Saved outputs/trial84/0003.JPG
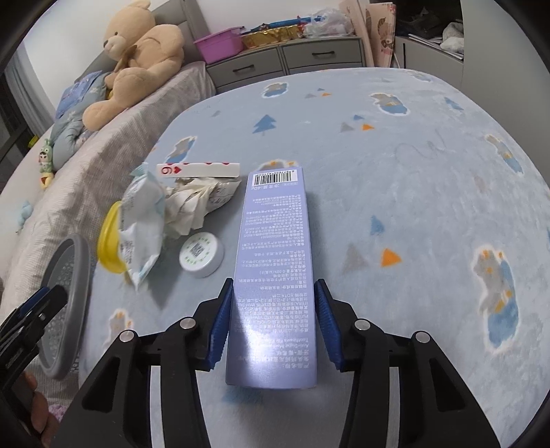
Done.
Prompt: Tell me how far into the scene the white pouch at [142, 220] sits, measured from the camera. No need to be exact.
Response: About 15 centimetres

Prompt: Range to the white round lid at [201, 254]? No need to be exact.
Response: About 17 centimetres

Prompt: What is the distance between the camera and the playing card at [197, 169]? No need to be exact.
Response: About 19 centimetres

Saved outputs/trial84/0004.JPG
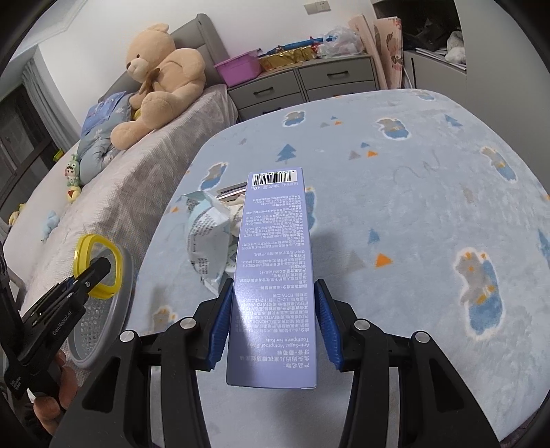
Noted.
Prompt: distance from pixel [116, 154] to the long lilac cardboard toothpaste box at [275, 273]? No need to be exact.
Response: About 164 centimetres

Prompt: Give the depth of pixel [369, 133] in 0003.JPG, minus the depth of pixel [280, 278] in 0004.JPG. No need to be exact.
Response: 11 centimetres

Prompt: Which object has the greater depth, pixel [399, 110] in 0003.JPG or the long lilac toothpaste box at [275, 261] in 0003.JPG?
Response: Pixel [399, 110] in 0003.JPG

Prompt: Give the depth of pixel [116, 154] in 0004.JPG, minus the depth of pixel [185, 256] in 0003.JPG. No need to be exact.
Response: 97 centimetres

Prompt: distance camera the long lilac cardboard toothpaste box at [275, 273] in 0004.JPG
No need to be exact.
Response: About 11 centimetres

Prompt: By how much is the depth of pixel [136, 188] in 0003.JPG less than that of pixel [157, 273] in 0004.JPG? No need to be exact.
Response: 14 centimetres

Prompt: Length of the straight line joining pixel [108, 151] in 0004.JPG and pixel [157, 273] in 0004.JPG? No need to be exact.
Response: About 147 centimetres

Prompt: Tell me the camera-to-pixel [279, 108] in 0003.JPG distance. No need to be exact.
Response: About 30 centimetres

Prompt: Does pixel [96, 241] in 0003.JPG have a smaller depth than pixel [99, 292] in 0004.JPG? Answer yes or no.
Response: No

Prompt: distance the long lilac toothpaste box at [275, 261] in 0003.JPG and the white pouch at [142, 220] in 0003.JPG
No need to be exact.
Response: About 11 centimetres

